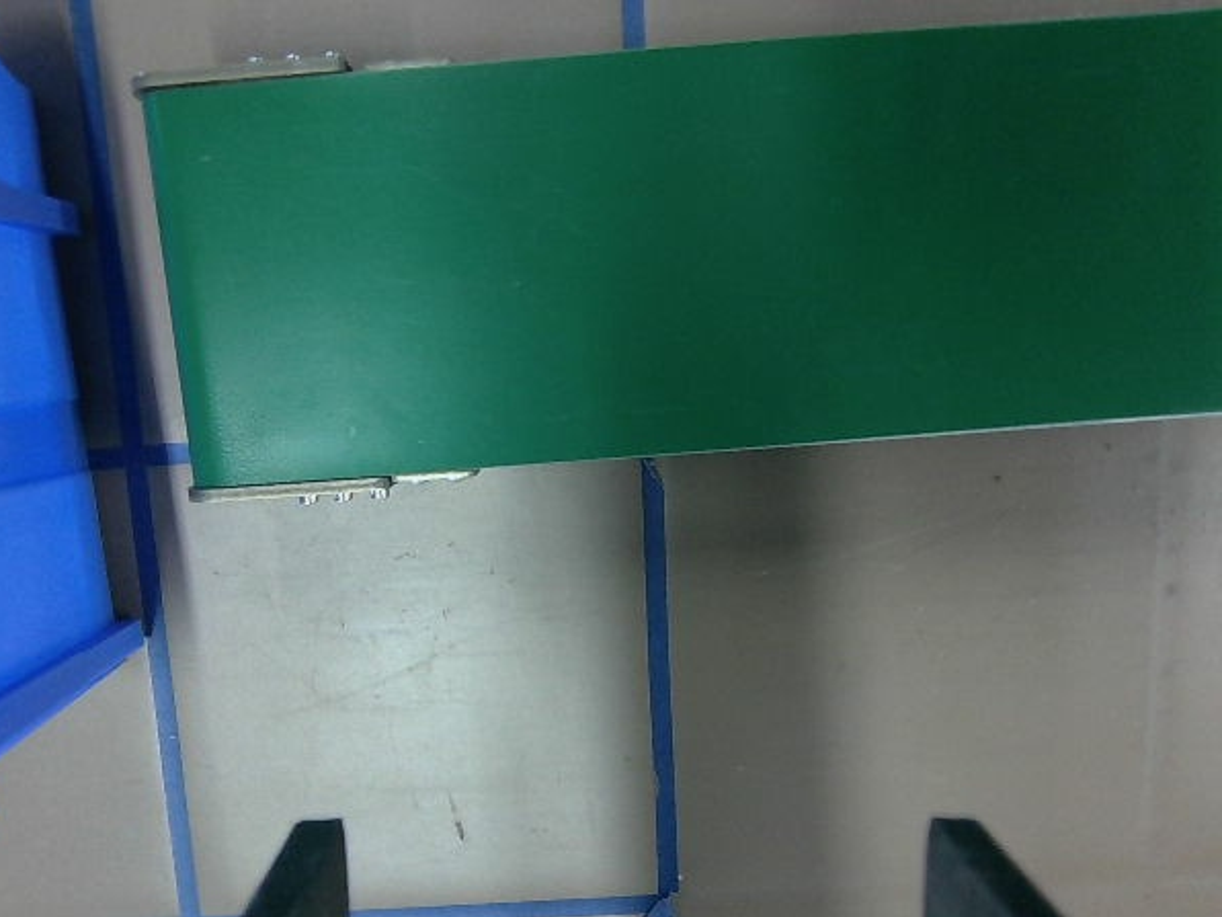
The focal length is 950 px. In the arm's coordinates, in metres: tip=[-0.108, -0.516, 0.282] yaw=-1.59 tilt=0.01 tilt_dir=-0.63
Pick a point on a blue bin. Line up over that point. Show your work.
Blue bin: at (17, 630)
Going straight down, the gripper lands at: (598, 553)
Offset right in the picture ≈ -0.229 m
Offset up in the picture ≈ -0.011 m
Picture right, in the arm's axes = (cos(yaw), sin(yaw)) = (cos(-1.59), sin(-1.59)) = (-0.019, -1.000)
Picture up, in the arm's axes = (-sin(yaw), cos(yaw)) = (1.000, -0.019)
Move = offset right × picture right + offset up × picture up = -0.229 × (-0.019, -1.000) + (-0.011) × (1.000, -0.019) = (-0.007, 0.229) m
Target = tip + move = (-0.108, -0.516) + (-0.007, 0.229) = (-0.115, -0.287) m
Distance to move = √((-0.007)² + 0.229²) = 0.229 m
Lined up before the move (within 0.02 m)? 0.229 ≥ 0.02, so no
